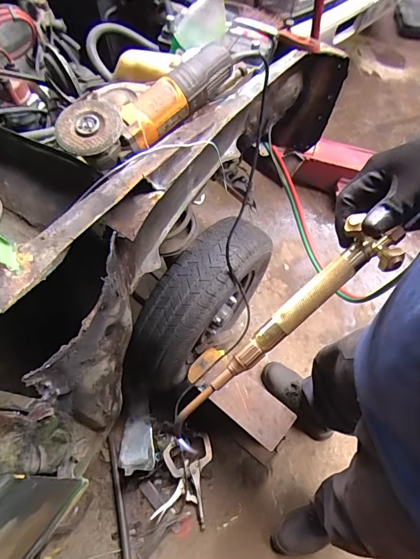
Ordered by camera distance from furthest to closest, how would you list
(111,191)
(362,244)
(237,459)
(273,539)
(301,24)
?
(301,24) > (237,459) > (273,539) > (111,191) > (362,244)

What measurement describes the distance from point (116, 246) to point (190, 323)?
0.38 m

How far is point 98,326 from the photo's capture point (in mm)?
554

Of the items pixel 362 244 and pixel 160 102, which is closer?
pixel 362 244

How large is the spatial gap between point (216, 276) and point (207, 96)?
0.40 meters

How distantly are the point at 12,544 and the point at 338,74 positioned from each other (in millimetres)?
1081

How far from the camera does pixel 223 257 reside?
90.7 centimetres

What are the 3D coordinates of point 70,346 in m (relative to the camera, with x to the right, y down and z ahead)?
(-0.186, 0.090, 0.516)

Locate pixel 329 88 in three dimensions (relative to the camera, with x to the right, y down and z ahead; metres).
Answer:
(0.297, -0.473, 0.942)

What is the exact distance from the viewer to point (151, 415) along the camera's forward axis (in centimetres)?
129.5

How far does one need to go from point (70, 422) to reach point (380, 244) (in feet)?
1.83

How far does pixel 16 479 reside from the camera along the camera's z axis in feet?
1.33

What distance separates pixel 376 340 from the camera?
0.39 m

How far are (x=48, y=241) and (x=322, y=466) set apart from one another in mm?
1174

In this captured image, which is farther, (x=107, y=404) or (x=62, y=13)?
(x=62, y=13)

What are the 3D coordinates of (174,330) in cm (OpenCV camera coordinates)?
(-8.1, 11.8, 88.2)

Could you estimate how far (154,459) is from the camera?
1215 mm

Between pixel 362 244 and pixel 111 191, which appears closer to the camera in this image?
pixel 362 244

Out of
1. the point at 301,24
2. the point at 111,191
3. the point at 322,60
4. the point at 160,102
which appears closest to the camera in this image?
the point at 111,191

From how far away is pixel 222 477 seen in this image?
1.20 metres

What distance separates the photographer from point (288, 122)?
3.401 ft

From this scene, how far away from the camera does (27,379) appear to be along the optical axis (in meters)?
0.48

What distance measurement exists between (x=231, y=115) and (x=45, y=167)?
309 mm
